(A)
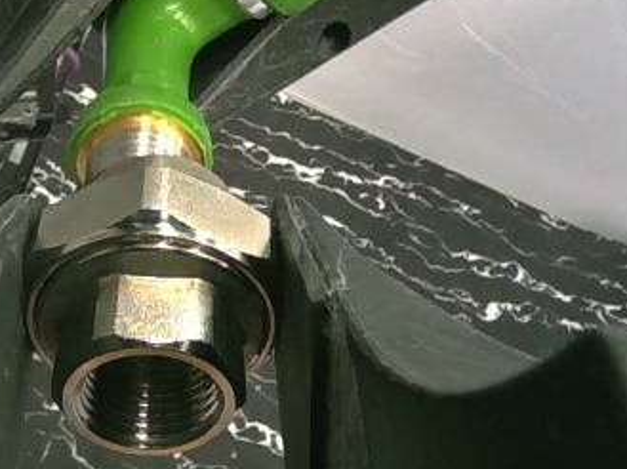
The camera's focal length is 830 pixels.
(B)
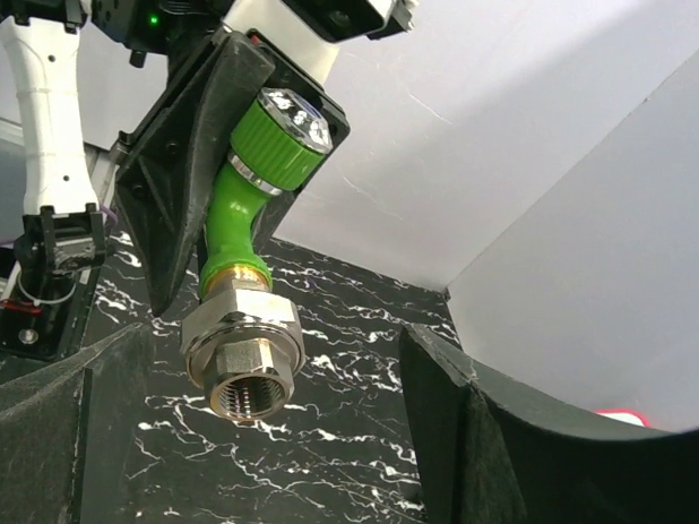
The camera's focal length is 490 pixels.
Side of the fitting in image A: left.
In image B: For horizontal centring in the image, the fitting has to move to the right.
